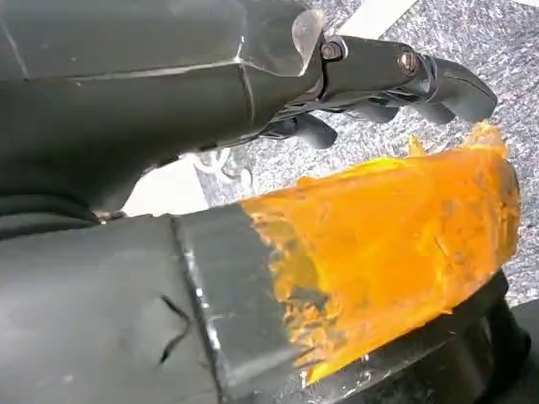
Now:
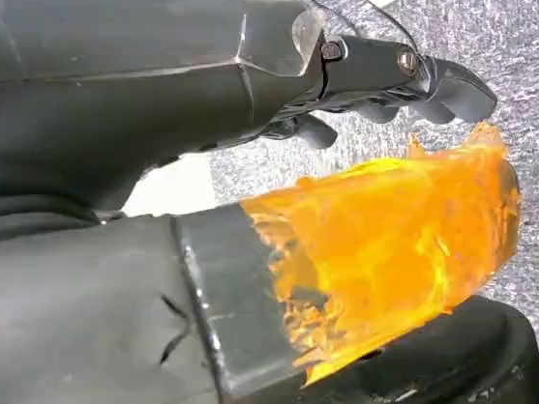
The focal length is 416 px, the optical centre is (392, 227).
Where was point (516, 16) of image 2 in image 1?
[467, 42]
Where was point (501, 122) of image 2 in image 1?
hidden
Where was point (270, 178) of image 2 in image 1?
hidden
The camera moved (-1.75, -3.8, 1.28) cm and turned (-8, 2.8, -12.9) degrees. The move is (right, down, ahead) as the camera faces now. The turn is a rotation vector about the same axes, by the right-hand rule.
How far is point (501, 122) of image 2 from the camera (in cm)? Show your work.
In image 1: hidden, so can't triangulate
Estimated depth: about 57.7 cm
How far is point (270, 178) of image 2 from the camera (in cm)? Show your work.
In image 1: hidden, so can't triangulate
Estimated depth: about 94.4 cm
